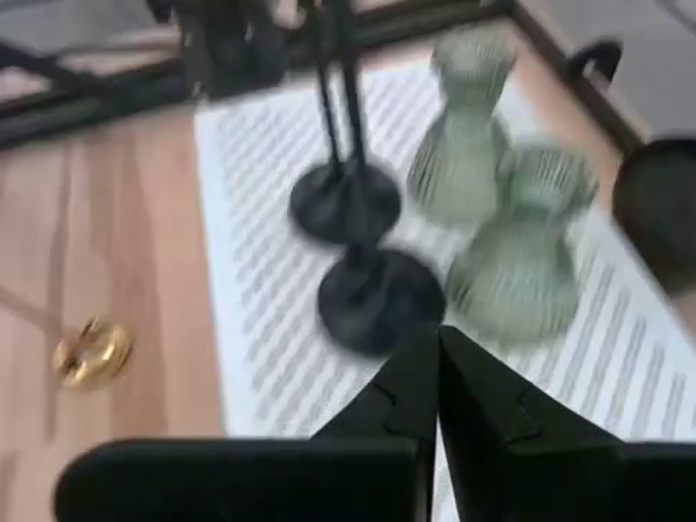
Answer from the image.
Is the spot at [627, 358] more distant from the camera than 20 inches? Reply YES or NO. NO
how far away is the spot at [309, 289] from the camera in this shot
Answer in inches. 10.3
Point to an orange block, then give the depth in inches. not in frame
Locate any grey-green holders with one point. [522, 253]
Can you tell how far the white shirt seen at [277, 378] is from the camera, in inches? not in view
